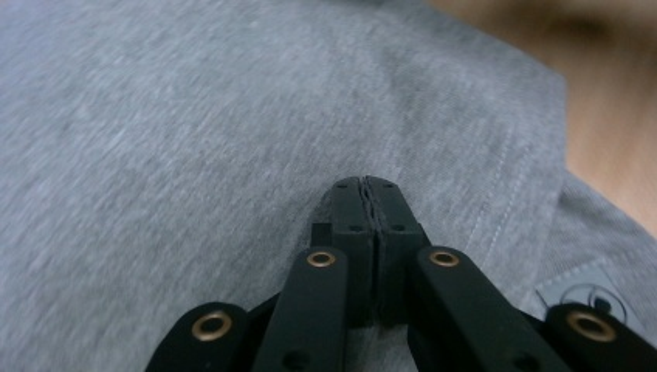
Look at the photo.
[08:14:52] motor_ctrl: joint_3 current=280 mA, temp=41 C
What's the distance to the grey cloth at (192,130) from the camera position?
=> 0.099 meters
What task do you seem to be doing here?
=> I seem to be handling or folding a piece of grey fabric.
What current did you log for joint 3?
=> The logged current for joint 3 was 280 mA.
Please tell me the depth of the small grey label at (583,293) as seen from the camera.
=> 0.093 meters
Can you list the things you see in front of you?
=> Grey fabric, a small patch, a wood-coloured surface, black gripper fingers
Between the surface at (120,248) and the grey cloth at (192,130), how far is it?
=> 0.038 meters
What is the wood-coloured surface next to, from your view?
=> The edge of the grey fabric
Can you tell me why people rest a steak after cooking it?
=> Resting lets the juices settle back into the meat, so less runs out when it's cut.
